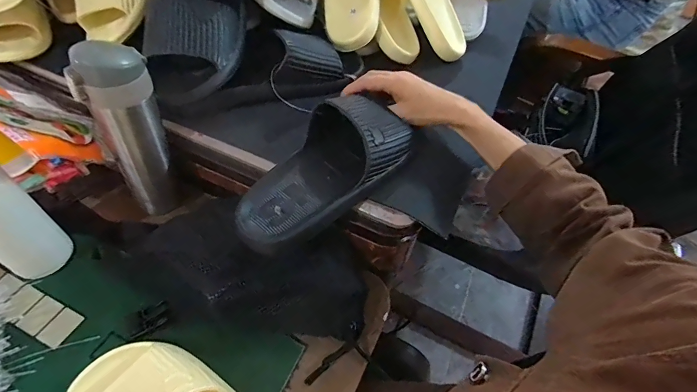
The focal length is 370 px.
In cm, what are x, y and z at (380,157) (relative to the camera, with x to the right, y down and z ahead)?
(3.5, -4.1, 40.5)

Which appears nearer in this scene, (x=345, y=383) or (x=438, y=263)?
(x=345, y=383)

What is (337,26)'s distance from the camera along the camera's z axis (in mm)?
553

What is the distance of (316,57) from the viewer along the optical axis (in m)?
0.493

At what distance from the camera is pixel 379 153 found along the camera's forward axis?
404 millimetres

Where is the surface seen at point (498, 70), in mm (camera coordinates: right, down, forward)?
(256, -215, 634)

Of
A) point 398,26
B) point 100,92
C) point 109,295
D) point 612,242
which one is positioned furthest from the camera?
point 398,26

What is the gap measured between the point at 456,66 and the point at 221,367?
1.795 feet

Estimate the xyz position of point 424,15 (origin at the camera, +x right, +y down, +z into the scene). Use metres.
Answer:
(0.113, -0.267, 0.552)

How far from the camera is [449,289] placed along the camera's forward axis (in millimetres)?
1243

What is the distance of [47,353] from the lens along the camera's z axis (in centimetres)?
40.6

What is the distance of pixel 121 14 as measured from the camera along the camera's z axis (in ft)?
1.742

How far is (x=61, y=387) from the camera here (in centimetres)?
39.1

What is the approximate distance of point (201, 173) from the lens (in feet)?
1.721

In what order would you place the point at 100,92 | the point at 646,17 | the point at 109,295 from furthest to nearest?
the point at 646,17
the point at 109,295
the point at 100,92

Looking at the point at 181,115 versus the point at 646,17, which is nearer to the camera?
the point at 181,115

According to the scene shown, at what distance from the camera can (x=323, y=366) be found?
416 millimetres

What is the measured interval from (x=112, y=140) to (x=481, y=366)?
1.455ft

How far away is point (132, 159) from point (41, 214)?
0.113 m

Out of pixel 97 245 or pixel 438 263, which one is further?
pixel 438 263

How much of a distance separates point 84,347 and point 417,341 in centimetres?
91.5

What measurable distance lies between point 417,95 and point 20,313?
51.9 cm

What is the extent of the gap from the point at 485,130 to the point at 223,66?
1.078 ft
